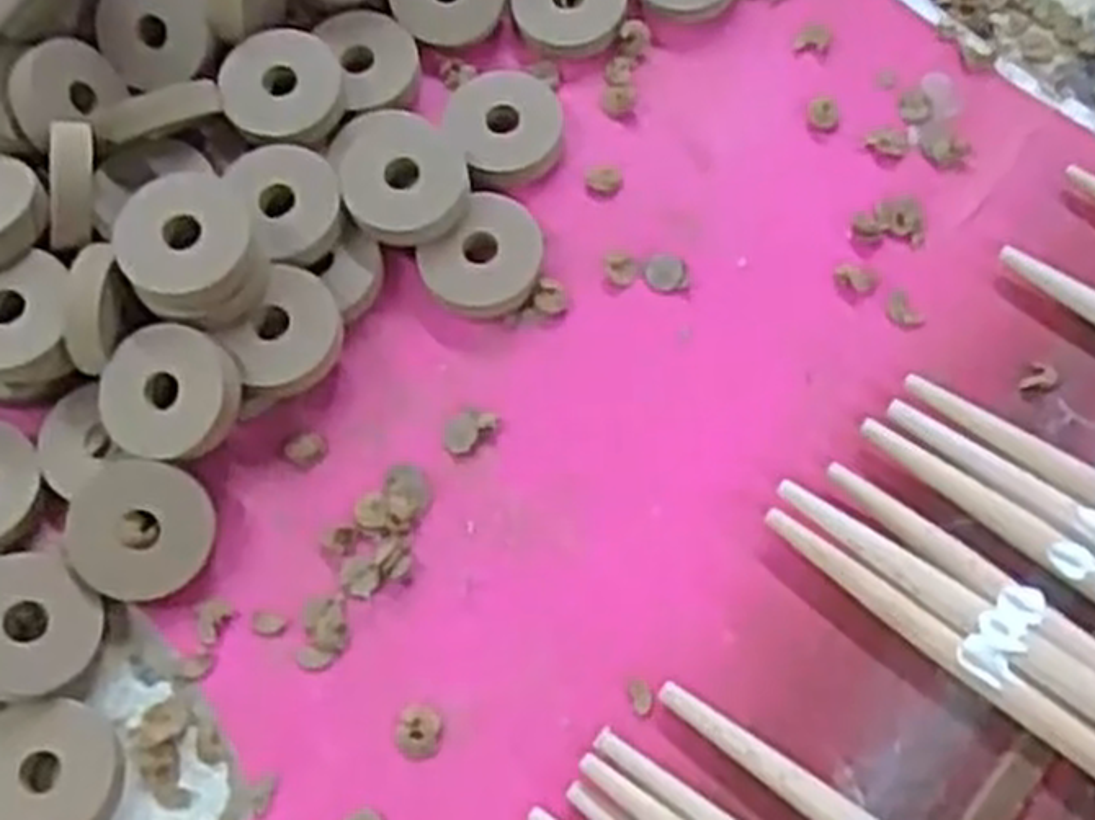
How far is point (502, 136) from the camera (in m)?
0.378
